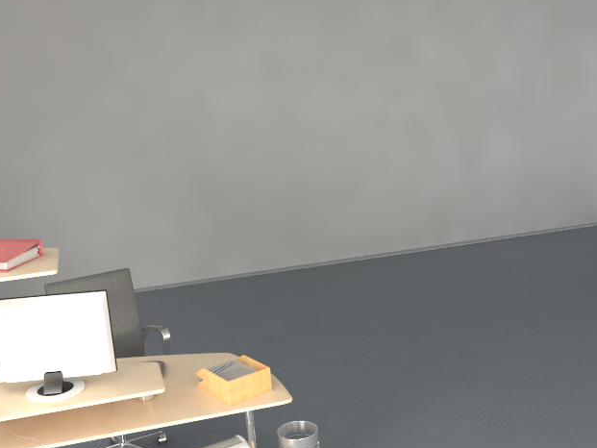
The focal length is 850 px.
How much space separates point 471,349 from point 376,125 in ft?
10.1

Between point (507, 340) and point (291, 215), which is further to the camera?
point (291, 215)

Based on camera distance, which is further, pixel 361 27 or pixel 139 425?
pixel 361 27

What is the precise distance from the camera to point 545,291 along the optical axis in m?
7.27

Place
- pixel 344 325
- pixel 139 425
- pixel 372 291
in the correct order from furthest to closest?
1. pixel 372 291
2. pixel 344 325
3. pixel 139 425

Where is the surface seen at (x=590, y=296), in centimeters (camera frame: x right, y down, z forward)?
(245, 61, 706)

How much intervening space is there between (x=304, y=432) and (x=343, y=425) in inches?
29.8

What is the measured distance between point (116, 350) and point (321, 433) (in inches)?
51.1

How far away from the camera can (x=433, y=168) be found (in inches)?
344

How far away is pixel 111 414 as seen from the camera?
3.83 m

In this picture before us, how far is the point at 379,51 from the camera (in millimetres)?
8356

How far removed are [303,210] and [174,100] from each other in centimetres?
165

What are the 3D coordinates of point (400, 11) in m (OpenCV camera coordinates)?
(1.00, -2.08, 8.33)

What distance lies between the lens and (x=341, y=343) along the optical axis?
21.2 feet

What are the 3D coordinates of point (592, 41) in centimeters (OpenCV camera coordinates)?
(311, -192, 891)

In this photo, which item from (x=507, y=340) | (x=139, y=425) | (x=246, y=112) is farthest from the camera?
(x=246, y=112)

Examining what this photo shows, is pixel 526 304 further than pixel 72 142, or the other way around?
pixel 72 142

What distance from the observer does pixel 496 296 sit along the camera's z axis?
285 inches

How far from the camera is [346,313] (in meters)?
7.12

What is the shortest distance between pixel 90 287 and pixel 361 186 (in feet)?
13.6

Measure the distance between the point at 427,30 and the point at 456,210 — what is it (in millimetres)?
1875

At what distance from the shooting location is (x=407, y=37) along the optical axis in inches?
331

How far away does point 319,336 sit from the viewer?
21.8 ft
